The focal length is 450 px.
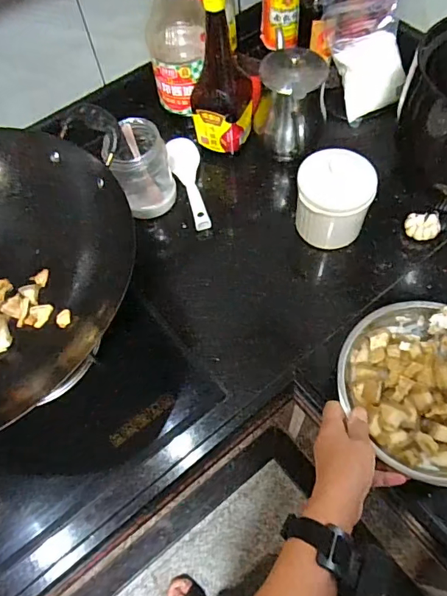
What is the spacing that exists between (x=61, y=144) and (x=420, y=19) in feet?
2.07

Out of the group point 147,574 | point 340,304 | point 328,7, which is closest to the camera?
point 340,304

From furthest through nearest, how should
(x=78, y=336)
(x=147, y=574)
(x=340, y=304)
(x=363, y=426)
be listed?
(x=147, y=574), (x=340, y=304), (x=78, y=336), (x=363, y=426)

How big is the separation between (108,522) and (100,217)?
1.244ft

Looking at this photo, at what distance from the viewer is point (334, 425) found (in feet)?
1.60

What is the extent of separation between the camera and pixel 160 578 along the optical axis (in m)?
1.14

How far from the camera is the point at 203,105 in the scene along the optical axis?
0.71 m

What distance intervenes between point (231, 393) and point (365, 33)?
64.6 cm

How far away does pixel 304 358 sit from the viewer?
61.2cm

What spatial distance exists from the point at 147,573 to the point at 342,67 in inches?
47.79

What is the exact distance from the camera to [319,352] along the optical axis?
61.4 centimetres

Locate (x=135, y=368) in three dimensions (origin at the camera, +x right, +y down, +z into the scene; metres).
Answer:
(-0.119, 0.096, 0.614)

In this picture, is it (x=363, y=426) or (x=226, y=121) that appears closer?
(x=363, y=426)

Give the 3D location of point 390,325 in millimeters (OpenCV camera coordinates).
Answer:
(216, 35, 588)

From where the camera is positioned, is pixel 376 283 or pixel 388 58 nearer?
pixel 376 283

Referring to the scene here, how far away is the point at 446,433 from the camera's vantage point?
0.51 metres

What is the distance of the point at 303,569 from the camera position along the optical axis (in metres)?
0.37

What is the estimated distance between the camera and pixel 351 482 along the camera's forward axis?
1.430ft

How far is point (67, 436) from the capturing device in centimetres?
57.6

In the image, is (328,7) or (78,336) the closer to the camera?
(78,336)

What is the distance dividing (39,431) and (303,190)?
0.47 metres

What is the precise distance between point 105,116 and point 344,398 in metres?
0.44

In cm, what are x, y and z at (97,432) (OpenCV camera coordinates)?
(-16.2, 17.2, 58.1)
